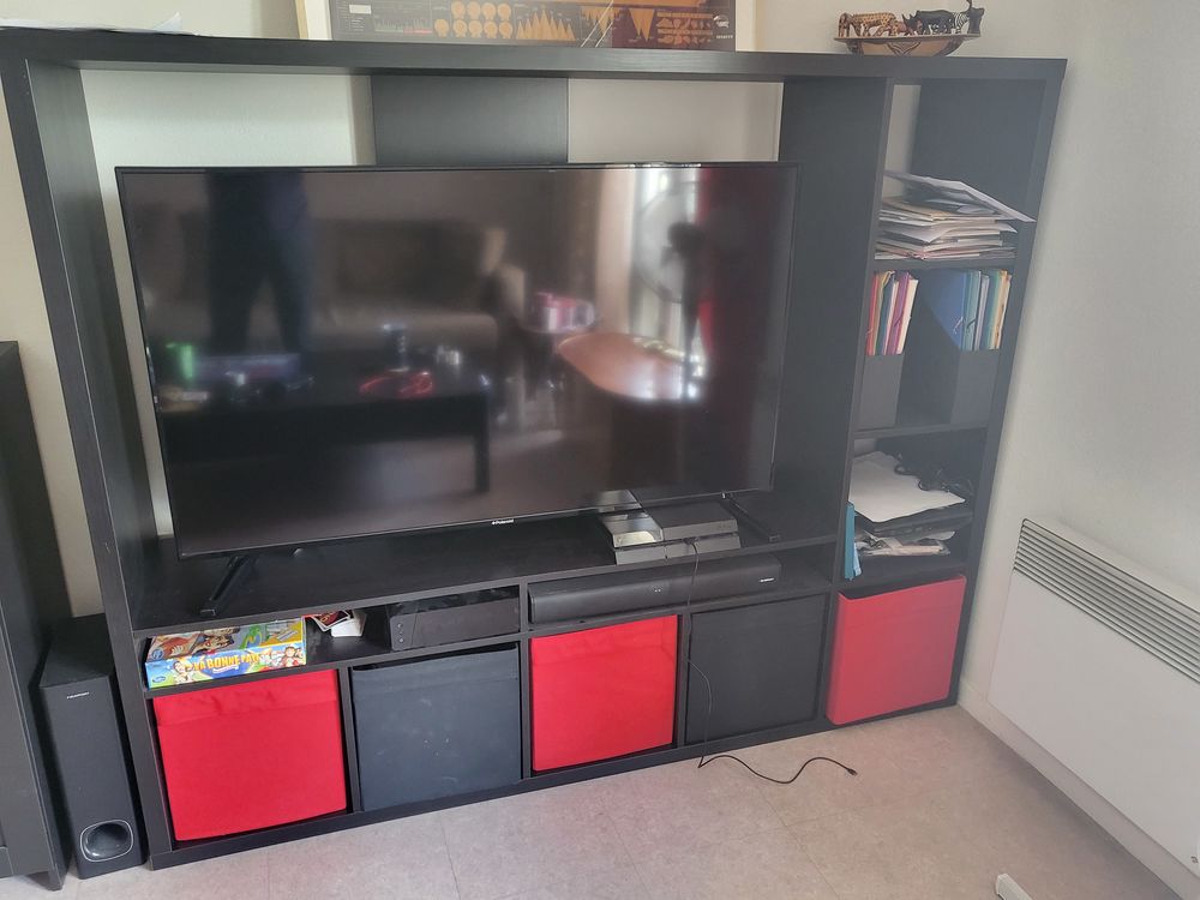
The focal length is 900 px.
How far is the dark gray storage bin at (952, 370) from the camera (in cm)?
204.6
